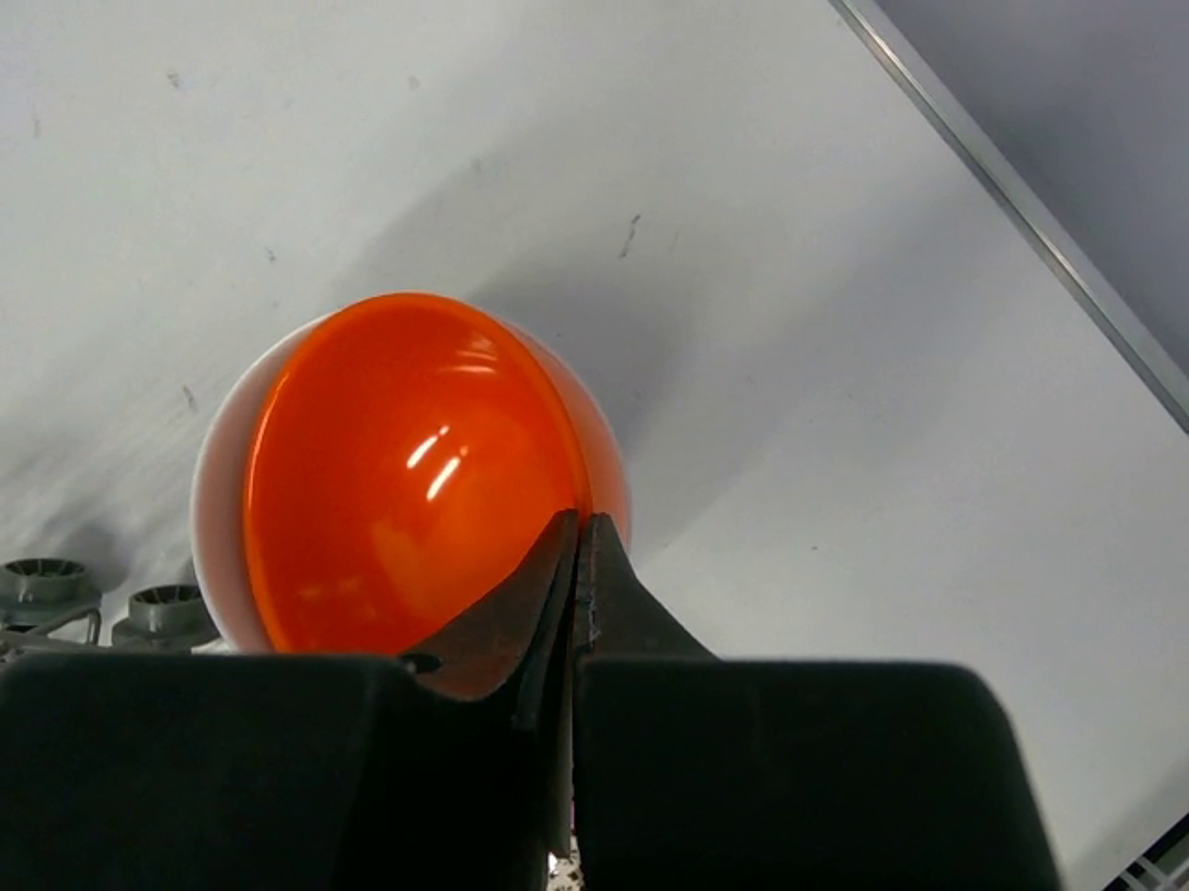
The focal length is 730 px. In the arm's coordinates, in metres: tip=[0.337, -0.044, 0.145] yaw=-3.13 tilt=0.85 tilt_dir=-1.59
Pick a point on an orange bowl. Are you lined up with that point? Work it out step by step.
Orange bowl: at (422, 440)
Where the gripper would land if lowered straight down: (588, 481)
Offset right in the image ≈ -0.047 m
Offset up in the image ≈ 0.018 m
Image right, in the arm's axes = (cos(yaw), sin(yaw)) = (cos(-3.13), sin(-3.13)) = (-1.000, -0.012)
Image up, in the arm's axes = (-sin(yaw), cos(yaw)) = (0.012, -1.000)
Move = offset right × image right + offset up × image up = -0.047 × (-1.000, -0.012) + 0.018 × (0.012, -1.000) = (0.047, -0.017) m
Target = tip + move = (0.337, -0.044) + (0.047, -0.017) = (0.384, -0.061) m
Distance to move = √(0.047² + (-0.017)²) = 0.050 m
Lined up (within 0.02 m)? 0.050 ≥ 0.02, so no
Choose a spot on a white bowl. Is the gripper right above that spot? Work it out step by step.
White bowl: at (216, 492)
Where the gripper would land if lowered straight down: (588, 481)
Offset right in the image ≈ -0.100 m
Offset up in the image ≈ 0.003 m
Image right, in the arm's axes = (cos(yaw), sin(yaw)) = (cos(-3.13), sin(-3.13)) = (-1.000, -0.012)
Image up, in the arm's axes = (-sin(yaw), cos(yaw)) = (0.012, -1.000)
Move = offset right × image right + offset up × image up = -0.100 × (-1.000, -0.012) + 0.003 × (0.012, -1.000) = (0.100, -0.002) m
Target = tip + move = (0.337, -0.044) + (0.100, -0.002) = (0.437, -0.046) m
Distance to move = √(0.100² + (-0.002)²) = 0.100 m
Lined up (within 0.02 m)? 0.100 ≥ 0.02, so no
